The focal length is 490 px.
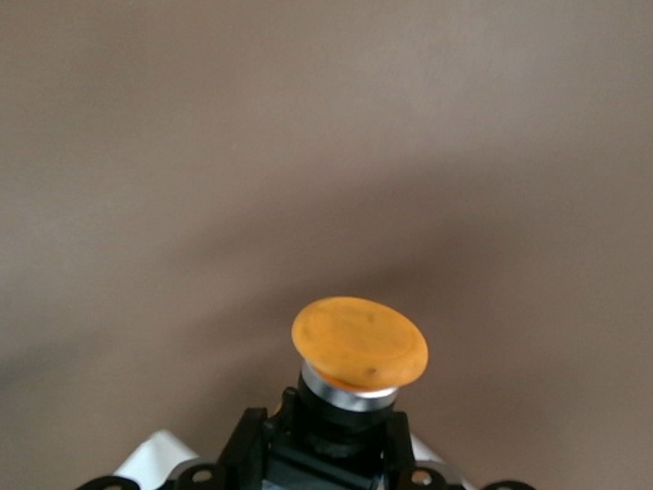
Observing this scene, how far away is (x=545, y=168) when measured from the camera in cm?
42.6

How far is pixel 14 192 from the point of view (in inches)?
20.89

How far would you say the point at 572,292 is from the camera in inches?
17.57

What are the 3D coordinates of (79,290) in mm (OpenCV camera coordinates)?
(-269, 50, 545)

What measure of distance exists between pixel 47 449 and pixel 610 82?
73.5cm

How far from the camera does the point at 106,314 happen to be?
1.794 feet

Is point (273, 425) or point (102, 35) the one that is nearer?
point (273, 425)

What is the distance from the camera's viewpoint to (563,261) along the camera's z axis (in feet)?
1.449

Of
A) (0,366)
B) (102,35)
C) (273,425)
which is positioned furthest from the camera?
(0,366)

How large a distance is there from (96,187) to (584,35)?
18.84 inches

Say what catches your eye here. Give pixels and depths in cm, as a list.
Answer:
- round yellow-orange cap (359, 341): 14.1 cm

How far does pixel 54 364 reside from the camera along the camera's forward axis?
22.69 inches

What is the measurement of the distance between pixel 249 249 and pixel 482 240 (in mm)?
230

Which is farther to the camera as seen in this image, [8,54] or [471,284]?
[8,54]

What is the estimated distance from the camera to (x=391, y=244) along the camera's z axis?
469 mm

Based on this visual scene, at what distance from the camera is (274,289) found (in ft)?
1.649

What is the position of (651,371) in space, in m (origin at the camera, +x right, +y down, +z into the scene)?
(0.319, 0.124, 0.449)

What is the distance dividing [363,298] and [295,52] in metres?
0.239
